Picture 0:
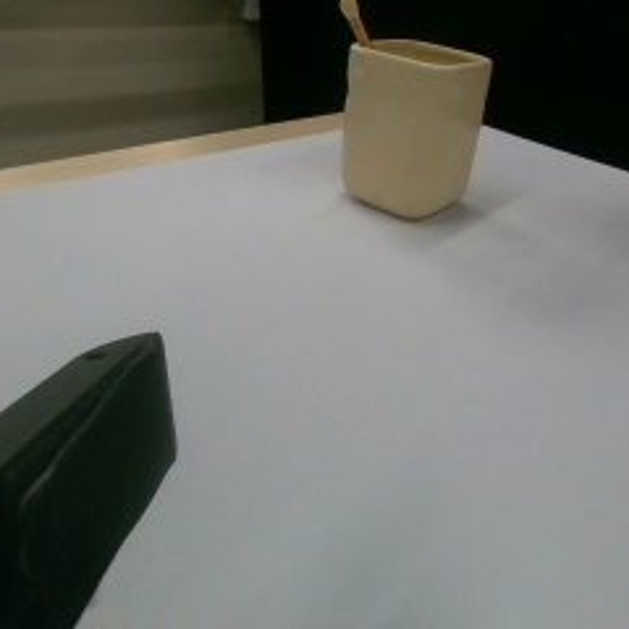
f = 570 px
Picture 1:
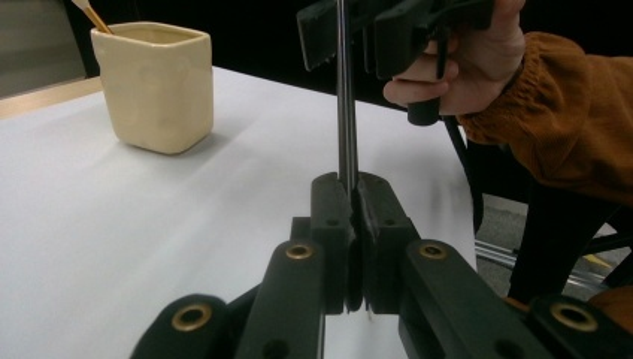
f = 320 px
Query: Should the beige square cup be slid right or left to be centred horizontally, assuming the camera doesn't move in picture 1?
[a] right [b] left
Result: [a] right
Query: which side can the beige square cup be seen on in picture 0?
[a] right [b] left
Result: [a] right
